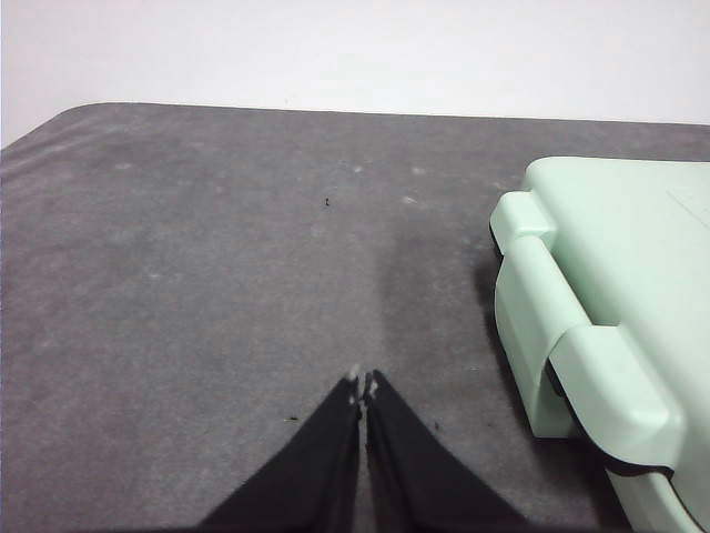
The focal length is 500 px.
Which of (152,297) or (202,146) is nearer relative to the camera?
(152,297)

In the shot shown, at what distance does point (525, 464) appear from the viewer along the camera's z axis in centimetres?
23.6

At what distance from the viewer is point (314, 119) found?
65.3 centimetres

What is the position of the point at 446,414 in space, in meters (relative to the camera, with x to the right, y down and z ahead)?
(0.043, 0.076, 0.259)

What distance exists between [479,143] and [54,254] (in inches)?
17.67

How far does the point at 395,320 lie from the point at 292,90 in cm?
45.6

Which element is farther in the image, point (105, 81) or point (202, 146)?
point (105, 81)

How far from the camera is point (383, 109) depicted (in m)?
0.689

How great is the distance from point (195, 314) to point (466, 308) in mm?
174

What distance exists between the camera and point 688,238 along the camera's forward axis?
24.3cm

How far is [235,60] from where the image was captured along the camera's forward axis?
2.127ft

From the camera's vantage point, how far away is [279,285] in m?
0.345

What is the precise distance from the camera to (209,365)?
0.920ft

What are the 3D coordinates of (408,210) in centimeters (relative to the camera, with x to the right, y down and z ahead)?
(4.0, -5.0, 44.6)

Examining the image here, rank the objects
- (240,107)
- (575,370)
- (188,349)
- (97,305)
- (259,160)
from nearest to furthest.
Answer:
(575,370), (188,349), (97,305), (259,160), (240,107)

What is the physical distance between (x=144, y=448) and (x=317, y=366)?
94mm

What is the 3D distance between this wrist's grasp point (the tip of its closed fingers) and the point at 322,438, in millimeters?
37

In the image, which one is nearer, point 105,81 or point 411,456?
point 411,456

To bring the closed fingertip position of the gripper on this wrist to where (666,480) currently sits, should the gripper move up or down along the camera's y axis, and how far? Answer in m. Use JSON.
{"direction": "down", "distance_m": 0.043}

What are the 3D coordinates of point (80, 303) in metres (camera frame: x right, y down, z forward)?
(-0.179, 0.023, 0.320)

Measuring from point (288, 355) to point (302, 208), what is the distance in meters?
0.184

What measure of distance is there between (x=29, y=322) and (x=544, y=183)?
1.042 feet

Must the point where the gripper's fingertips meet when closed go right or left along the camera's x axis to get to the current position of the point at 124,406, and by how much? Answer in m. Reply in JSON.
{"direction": "left", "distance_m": 0.121}

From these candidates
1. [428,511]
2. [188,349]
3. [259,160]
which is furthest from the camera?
[259,160]

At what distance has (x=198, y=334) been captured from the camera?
30.1 centimetres

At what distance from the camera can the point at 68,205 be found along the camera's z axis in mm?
426

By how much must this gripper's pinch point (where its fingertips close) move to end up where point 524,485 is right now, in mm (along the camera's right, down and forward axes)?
(71, 69, 104)
